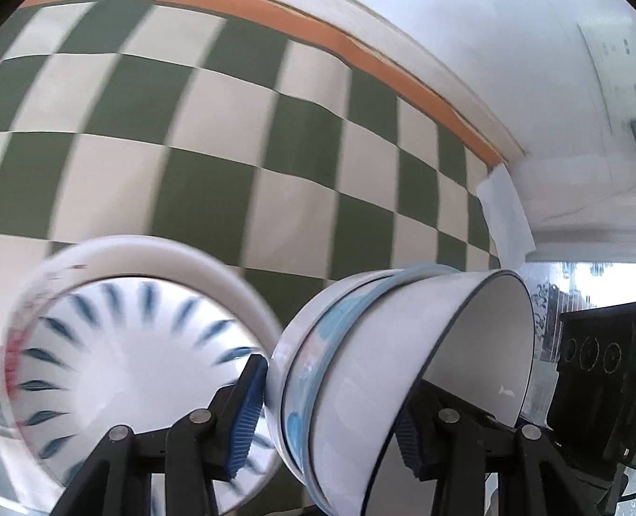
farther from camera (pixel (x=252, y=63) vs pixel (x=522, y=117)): pixel (x=522, y=117)
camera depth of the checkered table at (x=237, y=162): 210 millimeters
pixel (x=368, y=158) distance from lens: 278 millimeters
